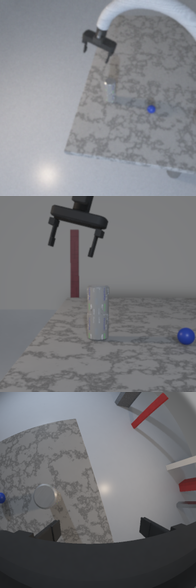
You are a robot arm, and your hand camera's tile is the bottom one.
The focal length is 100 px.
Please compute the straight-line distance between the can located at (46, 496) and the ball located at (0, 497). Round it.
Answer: 23 cm
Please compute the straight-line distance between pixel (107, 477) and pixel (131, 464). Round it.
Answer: 41 cm
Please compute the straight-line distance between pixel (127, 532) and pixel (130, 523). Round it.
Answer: 11 cm
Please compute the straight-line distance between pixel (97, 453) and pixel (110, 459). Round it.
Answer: 17 cm
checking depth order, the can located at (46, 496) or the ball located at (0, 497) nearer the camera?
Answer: the can
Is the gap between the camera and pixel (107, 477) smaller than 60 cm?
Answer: no
